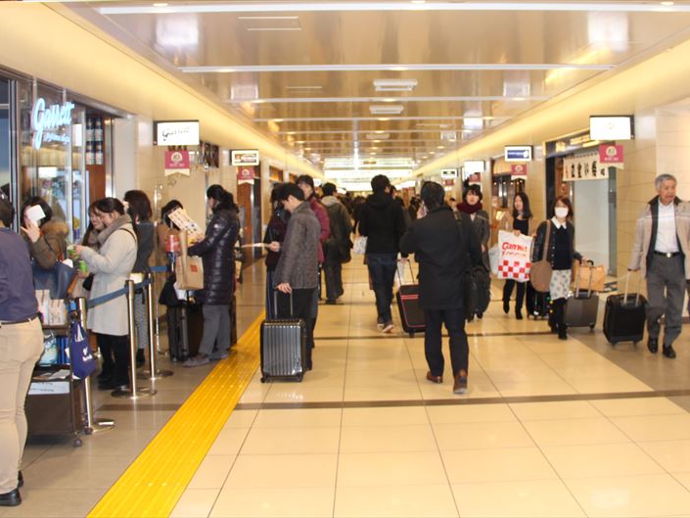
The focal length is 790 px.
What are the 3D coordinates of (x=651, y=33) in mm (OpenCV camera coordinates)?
(2945, -2165, 7718)

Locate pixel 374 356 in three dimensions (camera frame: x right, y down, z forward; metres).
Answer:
(0.28, 0.95, 7.68)

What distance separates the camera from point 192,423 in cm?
532

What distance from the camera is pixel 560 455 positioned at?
4.57m

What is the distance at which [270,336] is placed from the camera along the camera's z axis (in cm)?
659

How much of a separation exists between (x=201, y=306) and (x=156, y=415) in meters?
2.11

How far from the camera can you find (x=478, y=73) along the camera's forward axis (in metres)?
9.85

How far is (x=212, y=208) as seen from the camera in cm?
738

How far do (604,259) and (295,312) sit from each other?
30.3 feet

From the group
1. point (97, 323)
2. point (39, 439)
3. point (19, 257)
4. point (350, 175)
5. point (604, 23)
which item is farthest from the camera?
point (350, 175)

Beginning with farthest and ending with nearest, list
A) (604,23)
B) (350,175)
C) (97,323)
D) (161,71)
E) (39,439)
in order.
(350,175), (161,71), (604,23), (97,323), (39,439)

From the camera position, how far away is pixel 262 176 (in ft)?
72.0

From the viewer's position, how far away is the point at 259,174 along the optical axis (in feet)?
71.0

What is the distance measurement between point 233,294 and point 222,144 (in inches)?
330

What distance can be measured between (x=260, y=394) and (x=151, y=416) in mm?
982

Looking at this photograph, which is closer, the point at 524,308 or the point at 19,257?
the point at 19,257

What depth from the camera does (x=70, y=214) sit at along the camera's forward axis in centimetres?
805

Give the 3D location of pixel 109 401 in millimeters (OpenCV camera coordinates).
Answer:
(-1776, 1076, 5929)

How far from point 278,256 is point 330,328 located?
207 centimetres

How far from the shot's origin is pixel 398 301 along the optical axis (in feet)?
28.2

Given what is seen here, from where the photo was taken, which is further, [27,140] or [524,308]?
[524,308]

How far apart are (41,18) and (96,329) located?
296cm

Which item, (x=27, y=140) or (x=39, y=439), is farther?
(x=27, y=140)
